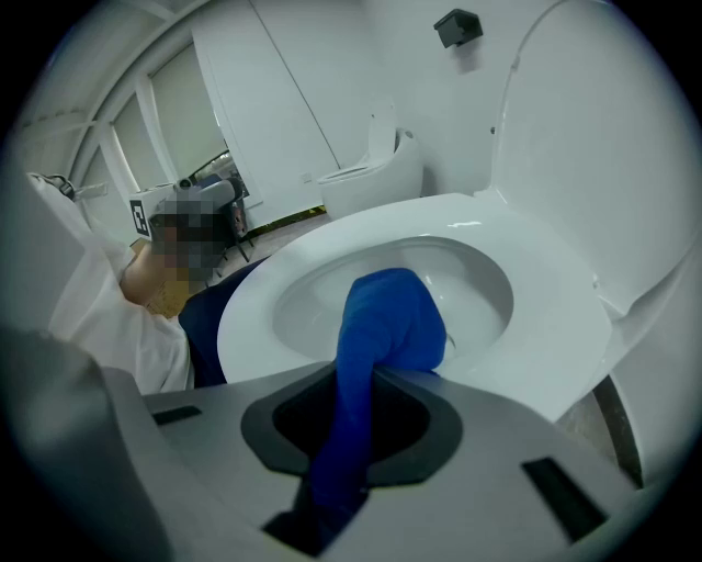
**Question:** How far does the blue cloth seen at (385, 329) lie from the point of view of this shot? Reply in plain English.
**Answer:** The camera sees the blue cloth seen at (385, 329) at a depth of 4.1 inches.

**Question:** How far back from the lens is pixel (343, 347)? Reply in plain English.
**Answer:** Pixel (343, 347) is at a depth of 3.9 inches.

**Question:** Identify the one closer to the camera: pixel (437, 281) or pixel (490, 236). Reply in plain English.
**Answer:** From the camera's viewpoint, the closer of pixel (437, 281) and pixel (490, 236) is pixel (490, 236).

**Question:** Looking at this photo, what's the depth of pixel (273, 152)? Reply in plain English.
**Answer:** From the lens, pixel (273, 152) is about 48.2 inches away.

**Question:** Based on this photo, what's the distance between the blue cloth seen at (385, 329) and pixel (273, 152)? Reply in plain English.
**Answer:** A string stretched from the blue cloth seen at (385, 329) to pixel (273, 152) would measure 73.0 inches.

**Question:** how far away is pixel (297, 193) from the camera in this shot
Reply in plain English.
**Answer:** The distance from the camera to pixel (297, 193) is 60.1 inches.

